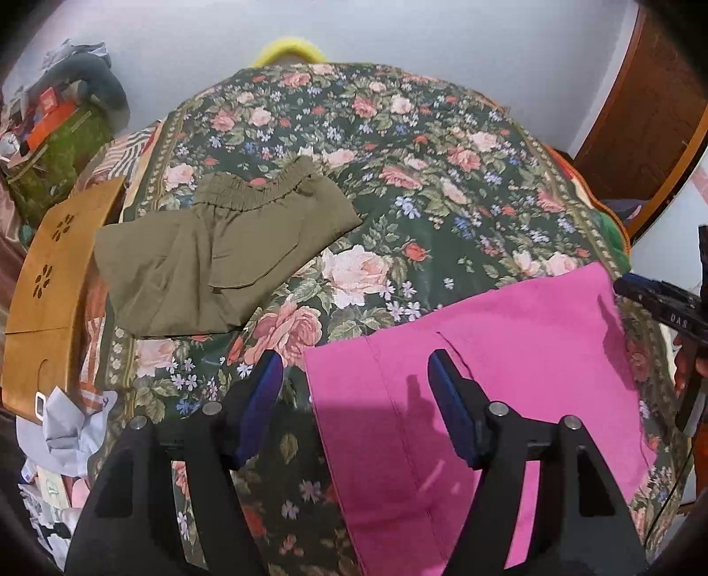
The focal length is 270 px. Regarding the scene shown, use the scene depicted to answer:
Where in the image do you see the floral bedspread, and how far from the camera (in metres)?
[398,177], 0.282 metres

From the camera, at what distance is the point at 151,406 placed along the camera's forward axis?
0.629ft

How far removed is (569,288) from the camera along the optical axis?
229mm

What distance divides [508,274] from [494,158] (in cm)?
24.4

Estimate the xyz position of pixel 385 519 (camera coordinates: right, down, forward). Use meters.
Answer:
(0.016, 0.121, 0.101)

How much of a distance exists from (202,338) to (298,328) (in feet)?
0.450

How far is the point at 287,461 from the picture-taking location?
13.8 centimetres

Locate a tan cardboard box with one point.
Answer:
(49, 284)

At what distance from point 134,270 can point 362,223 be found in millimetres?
264

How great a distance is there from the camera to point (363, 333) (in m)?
0.192

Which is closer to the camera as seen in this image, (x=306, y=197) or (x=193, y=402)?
(x=193, y=402)

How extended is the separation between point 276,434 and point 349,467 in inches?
2.08

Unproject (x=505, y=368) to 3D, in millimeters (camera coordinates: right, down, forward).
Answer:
(118, 65, 184)

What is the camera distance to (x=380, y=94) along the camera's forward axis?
1.428 ft

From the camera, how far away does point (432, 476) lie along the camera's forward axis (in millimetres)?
118

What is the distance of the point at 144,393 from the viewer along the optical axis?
19.2cm

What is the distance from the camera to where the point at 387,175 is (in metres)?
0.285

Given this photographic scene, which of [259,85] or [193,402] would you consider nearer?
[193,402]

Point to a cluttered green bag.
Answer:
(53, 155)

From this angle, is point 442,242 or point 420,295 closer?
point 420,295
